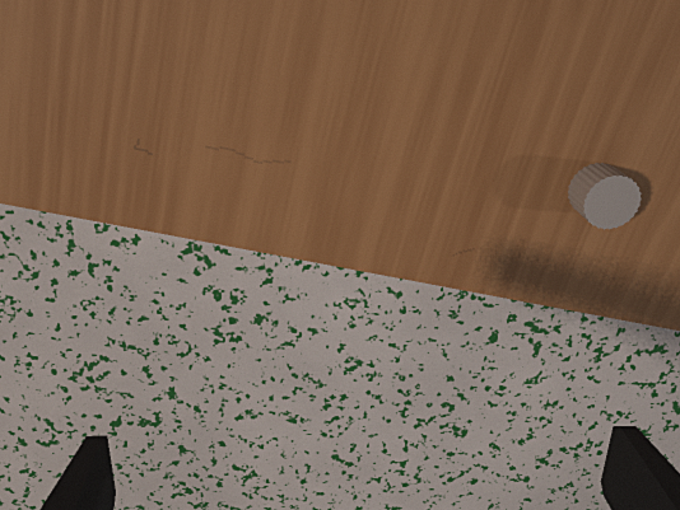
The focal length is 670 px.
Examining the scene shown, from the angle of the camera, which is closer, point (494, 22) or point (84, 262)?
point (494, 22)

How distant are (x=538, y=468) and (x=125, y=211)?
19.3 centimetres

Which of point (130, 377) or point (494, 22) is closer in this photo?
point (494, 22)

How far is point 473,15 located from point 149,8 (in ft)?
0.32

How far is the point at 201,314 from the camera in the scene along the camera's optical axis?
238 mm

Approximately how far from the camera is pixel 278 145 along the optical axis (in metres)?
0.21

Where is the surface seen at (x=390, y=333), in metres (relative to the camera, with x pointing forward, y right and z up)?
(0.247, 0.018, -0.029)

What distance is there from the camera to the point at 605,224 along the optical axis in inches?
8.63

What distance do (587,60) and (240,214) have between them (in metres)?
0.12

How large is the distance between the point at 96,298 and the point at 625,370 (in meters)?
0.20

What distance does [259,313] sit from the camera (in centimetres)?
24.0

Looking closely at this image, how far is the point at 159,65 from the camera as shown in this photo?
0.20 meters

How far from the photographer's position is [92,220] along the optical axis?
0.22 m

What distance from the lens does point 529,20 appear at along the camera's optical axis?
0.665 ft

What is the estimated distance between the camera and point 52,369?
0.799 feet

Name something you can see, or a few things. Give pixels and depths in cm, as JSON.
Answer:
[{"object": "cap", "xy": [604, 196], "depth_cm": 21.5}]

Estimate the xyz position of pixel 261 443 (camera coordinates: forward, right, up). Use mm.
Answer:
(265, -31, -74)

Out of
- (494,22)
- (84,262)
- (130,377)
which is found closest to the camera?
(494,22)
